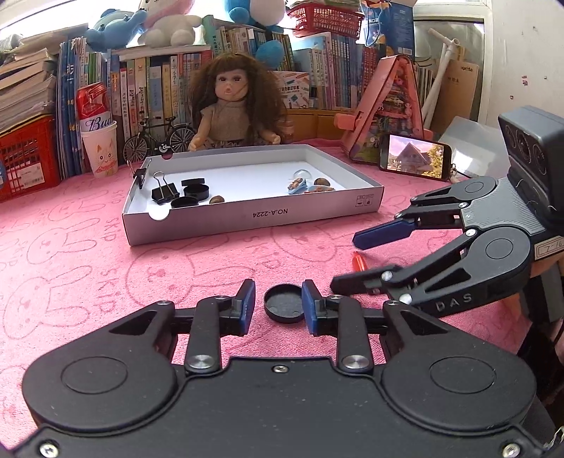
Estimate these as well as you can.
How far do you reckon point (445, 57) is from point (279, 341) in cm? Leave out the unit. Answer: 94.5
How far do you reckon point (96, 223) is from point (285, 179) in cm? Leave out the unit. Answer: 28.4
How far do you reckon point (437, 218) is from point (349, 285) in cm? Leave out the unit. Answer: 9.3
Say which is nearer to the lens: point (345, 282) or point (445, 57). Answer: point (345, 282)
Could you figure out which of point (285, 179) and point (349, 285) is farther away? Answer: point (285, 179)
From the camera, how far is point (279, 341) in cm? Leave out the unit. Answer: 15.7
